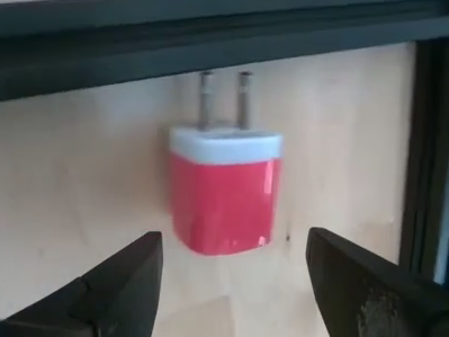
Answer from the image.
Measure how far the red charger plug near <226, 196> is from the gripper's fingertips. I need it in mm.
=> 18
